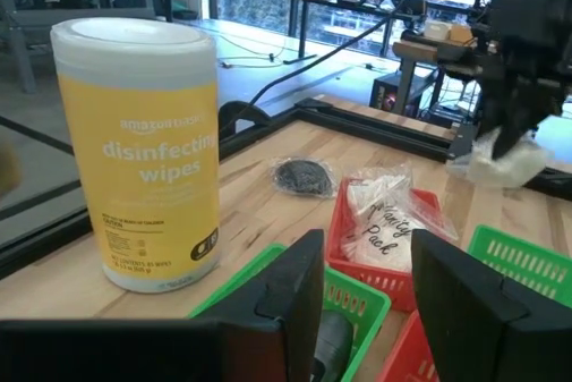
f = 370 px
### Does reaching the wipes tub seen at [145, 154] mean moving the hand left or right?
left

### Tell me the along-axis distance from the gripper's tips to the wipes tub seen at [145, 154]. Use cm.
14.8cm

